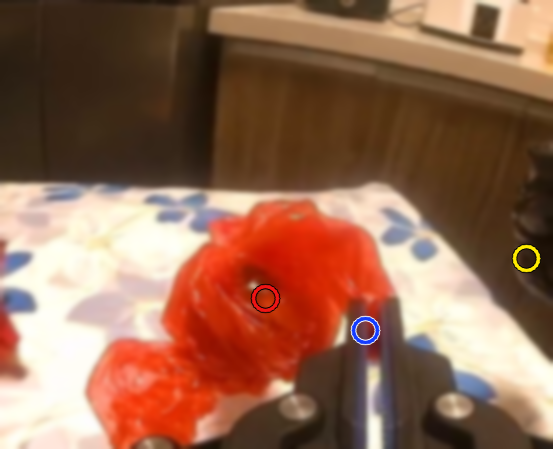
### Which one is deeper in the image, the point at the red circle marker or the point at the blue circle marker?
point at the red circle marker

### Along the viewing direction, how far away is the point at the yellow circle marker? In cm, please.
16.5

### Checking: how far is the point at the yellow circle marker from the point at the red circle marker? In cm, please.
10.3

